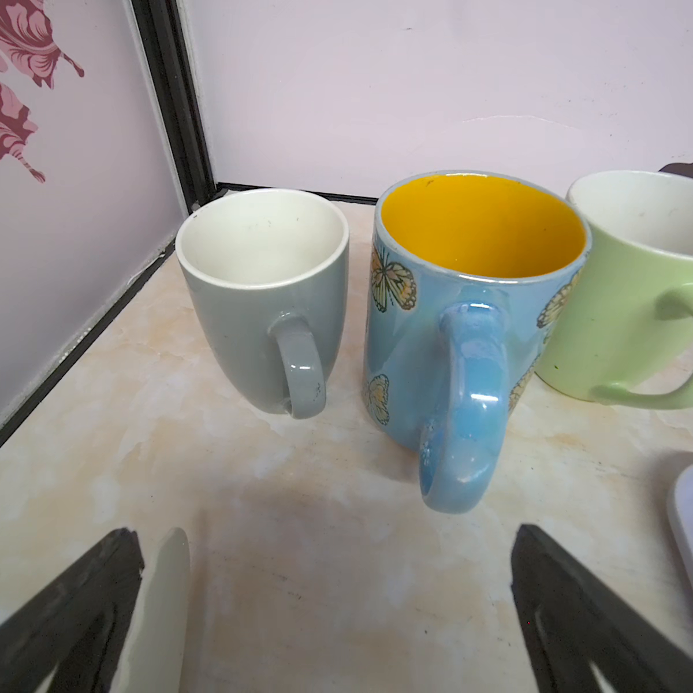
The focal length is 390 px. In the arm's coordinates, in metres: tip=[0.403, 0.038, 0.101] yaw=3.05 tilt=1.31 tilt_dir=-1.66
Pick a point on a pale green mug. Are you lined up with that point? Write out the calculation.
Pale green mug: at (622, 324)
Spot straight below the gripper: (324, 643)
Offset right in the image ≈ 0.142 m
Offset up in the image ≈ 0.098 m
Image right, in the arm's axes = (cos(yaw), sin(yaw)) = (cos(3.05), sin(3.05)) = (-0.996, 0.091)
Image up, in the arm's axes = (-sin(yaw), cos(yaw)) = (-0.091, -0.996)
Move = offset right × image right + offset up × image up = 0.142 × (-0.996, 0.091) + 0.098 × (-0.091, -0.996) = (-0.150, -0.085) m
New position = tip + move = (0.403, 0.038) + (-0.150, -0.085) = (0.253, -0.047) m
Length of the move = √((-0.150)² + (-0.085)²) = 0.172 m
Lined up (within 0.02 m)? 0.172 ≥ 0.02, so no
